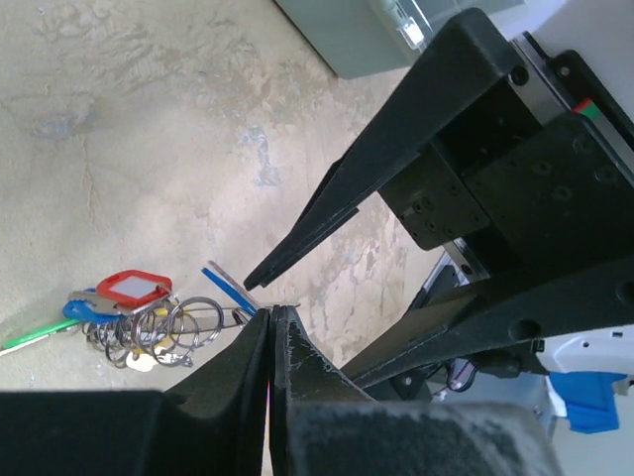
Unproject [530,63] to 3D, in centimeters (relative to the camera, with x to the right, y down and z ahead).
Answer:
(6.2, -5.1, 12.6)

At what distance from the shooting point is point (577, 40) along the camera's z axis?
0.12 m

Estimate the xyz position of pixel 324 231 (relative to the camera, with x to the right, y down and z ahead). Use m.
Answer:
(0.003, -0.002, 0.159)

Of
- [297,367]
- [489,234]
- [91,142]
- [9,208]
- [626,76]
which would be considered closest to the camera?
[297,367]

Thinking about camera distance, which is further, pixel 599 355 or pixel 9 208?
pixel 599 355

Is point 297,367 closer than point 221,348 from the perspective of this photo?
Yes

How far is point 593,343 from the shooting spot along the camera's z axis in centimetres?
40.1

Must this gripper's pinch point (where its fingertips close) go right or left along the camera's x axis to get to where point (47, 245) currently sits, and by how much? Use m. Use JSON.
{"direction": "left", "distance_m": 0.151}

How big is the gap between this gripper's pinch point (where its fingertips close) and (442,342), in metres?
0.06

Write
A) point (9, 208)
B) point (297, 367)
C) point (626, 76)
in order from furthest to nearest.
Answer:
point (9, 208), point (626, 76), point (297, 367)

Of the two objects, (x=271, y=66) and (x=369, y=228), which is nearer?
(x=271, y=66)

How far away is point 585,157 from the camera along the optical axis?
0.12 metres

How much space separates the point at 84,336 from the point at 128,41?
0.20 m

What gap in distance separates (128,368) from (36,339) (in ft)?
0.20

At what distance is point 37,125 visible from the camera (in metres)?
0.25

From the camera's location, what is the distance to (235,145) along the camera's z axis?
35.6cm

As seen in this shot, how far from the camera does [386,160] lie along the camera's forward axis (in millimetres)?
144

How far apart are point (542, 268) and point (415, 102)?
0.07 metres

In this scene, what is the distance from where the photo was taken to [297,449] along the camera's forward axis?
0.03 meters

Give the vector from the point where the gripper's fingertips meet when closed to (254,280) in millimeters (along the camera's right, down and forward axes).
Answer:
(-11, -9, 19)

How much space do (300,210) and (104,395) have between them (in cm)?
38.0

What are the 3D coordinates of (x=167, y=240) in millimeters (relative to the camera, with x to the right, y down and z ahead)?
(-110, 2, 309)

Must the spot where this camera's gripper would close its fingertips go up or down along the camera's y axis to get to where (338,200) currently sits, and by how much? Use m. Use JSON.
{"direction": "up", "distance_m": 0.039}

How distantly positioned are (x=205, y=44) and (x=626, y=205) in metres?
0.32

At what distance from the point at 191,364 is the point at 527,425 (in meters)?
0.32

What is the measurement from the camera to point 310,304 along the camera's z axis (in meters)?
0.42

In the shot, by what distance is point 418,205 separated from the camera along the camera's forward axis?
0.19 m
